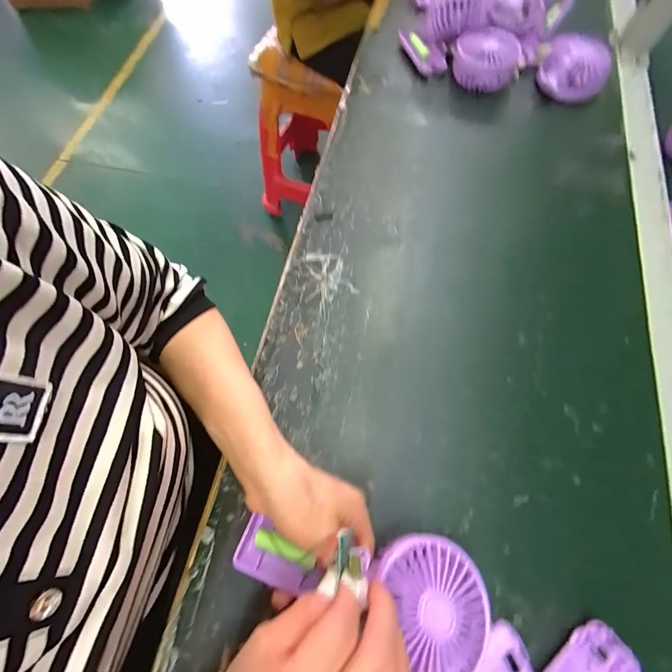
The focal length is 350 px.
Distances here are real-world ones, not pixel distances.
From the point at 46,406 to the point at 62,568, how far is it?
0.084 m

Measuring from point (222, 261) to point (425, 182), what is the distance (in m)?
1.527

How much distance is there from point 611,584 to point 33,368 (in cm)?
43.4

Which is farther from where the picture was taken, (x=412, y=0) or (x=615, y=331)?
(x=412, y=0)

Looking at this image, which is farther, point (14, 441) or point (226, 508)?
point (226, 508)

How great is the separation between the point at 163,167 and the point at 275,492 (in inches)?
85.71

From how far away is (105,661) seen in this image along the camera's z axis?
0.206m

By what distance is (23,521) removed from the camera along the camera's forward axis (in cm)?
16.3

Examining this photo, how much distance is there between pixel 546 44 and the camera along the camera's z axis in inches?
21.27

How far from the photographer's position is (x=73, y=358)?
0.183 m

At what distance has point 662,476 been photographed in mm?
313

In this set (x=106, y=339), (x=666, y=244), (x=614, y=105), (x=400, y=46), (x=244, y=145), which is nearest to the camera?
(x=106, y=339)

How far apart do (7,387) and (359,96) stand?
22.19 inches

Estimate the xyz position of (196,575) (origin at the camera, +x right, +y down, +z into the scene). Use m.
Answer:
(-0.116, 0.200, 0.289)

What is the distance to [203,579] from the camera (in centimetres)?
28.8

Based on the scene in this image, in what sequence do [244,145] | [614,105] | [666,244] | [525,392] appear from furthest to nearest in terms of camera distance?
[244,145] → [614,105] → [666,244] → [525,392]

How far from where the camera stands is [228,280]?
1815 mm

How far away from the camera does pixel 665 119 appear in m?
0.590

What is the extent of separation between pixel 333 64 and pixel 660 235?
79.3 cm

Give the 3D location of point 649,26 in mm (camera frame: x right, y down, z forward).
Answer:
(478, -473, 529)

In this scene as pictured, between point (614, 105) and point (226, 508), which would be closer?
point (226, 508)

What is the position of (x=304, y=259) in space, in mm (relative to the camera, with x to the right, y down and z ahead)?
(-37, -90, 407)

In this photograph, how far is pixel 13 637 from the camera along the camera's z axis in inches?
6.23
